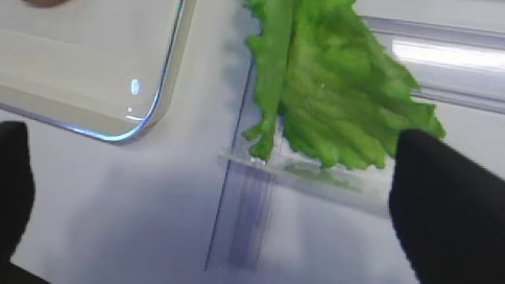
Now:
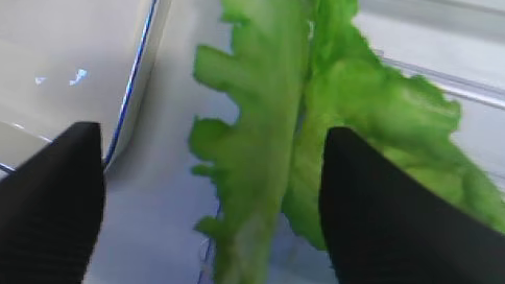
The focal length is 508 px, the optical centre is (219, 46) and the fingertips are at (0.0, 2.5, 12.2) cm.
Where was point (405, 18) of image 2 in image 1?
out of view
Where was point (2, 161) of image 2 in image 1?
[84, 130]
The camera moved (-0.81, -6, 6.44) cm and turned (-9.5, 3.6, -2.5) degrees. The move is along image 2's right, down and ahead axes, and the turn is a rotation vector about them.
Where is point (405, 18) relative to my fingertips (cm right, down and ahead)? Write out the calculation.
Same point in image 1: out of view, so can't triangulate
Estimated depth: about 19.2 cm
Right of the camera = (x - centre x) * depth / focal length = (405 - 219) * 19.2 / 508 = 7.0 cm
Down from the camera = (y - centre y) * depth / focal length = (18 - 46) * 19.2 / 508 = -1.1 cm
From the fingertips = (right, down, depth) - fingertips = (7.0, -1.1, 19.2) - (0.0, 2.5, 12.2) = (7.0, -3.6, 7.0) cm
Between the fingers? no
